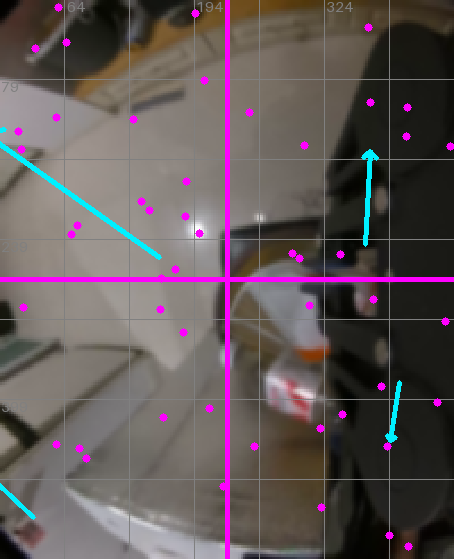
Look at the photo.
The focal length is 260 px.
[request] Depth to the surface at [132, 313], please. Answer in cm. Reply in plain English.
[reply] The surface at [132, 313] sits 102.7cm from the camera.
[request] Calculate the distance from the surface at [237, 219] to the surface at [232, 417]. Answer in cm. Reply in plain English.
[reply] The Euclidean distance from the surface at [237, 219] to the surface at [232, 417] measures 60.7cm.
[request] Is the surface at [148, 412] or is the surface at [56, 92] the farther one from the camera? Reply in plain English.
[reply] Given the surface at [148, 412] and the surface at [56, 92], the farther one from the lens is the surface at [56, 92].
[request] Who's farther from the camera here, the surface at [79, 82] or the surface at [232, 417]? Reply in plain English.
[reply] Of the surface at [79, 82] and the surface at [232, 417], the one sitting further away is the surface at [79, 82].
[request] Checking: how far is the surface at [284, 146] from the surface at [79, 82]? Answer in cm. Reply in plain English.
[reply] Measured point to point, the surface at [284, 146] and the surface at [79, 82] are 77.7cm apart.
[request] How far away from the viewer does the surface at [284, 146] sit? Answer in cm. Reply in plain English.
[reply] Looking through the camera, the surface at [284, 146] is about 74.9cm away.
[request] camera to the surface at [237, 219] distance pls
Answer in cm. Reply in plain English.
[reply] The surface at [237, 219] appears at a camera distance of 83.8cm.
